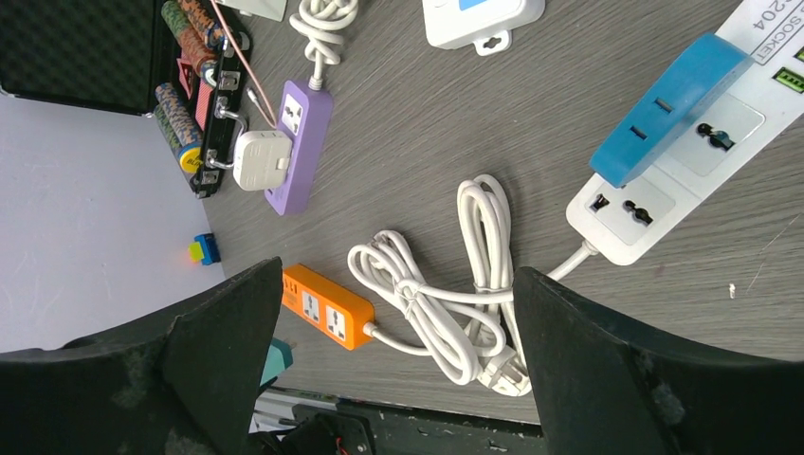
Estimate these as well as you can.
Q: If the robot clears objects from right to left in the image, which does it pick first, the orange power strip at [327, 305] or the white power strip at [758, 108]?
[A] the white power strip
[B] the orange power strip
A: A
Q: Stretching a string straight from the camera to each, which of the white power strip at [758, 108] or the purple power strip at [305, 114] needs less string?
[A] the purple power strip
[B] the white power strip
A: B
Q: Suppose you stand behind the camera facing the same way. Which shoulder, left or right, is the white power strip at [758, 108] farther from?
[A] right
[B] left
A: B
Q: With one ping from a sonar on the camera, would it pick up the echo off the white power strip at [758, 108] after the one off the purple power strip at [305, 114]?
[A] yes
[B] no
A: B
